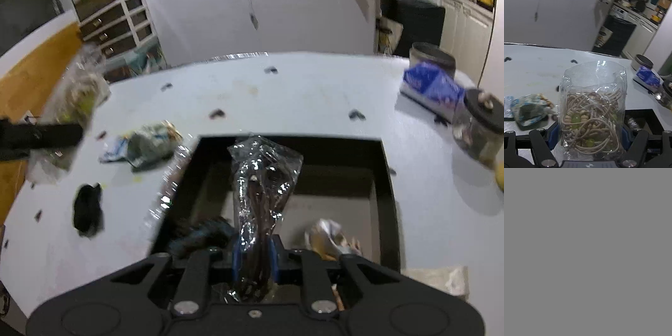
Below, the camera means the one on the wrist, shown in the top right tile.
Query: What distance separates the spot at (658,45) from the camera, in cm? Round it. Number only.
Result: 179
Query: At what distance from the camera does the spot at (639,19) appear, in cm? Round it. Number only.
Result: 216
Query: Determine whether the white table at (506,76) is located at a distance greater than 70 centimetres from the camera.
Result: nope
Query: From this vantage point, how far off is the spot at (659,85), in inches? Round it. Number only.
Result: 22
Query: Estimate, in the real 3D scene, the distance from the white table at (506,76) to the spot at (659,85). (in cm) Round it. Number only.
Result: 60
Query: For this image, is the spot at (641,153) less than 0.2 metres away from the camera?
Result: yep
